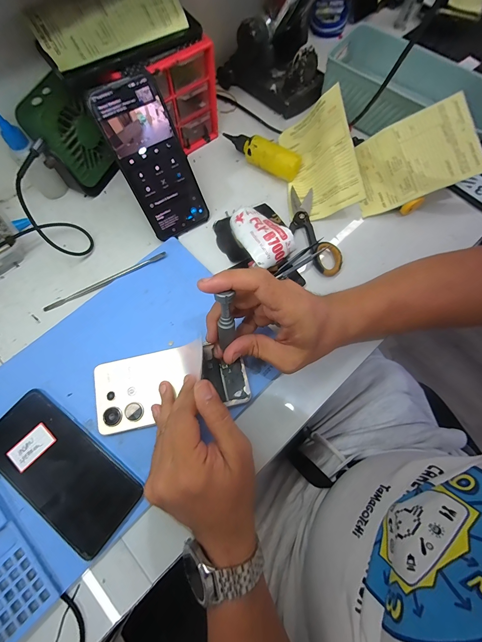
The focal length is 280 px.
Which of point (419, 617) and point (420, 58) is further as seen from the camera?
point (420, 58)

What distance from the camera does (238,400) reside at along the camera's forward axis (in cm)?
30.5

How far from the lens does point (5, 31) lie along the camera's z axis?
0.950ft

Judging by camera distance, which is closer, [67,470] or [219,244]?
[67,470]

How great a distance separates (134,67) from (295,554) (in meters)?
0.631

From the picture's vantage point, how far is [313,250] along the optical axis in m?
0.372

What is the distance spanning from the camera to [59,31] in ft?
0.951

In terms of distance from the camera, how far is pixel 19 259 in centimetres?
36.9

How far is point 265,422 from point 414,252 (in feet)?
1.006

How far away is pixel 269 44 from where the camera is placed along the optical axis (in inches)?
15.93

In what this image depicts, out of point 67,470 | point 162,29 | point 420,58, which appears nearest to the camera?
point 67,470

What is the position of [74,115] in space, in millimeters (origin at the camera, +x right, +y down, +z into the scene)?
(-194, -240, 332)

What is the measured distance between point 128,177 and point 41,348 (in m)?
0.226

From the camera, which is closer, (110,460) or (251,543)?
(251,543)

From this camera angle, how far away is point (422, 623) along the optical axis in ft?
0.602

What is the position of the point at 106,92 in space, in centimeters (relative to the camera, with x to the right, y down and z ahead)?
(-14.0, -23.9, 29.7)

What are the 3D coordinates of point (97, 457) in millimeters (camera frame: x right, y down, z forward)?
(-143, 136, 285)

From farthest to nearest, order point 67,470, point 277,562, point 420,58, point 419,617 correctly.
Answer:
point 420,58
point 277,562
point 67,470
point 419,617

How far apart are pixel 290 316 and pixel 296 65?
42.5 cm

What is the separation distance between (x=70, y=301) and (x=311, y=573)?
44.0 centimetres

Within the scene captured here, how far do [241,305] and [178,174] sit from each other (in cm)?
21.0

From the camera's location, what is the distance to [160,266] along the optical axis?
362mm

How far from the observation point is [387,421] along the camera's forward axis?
0.465 m
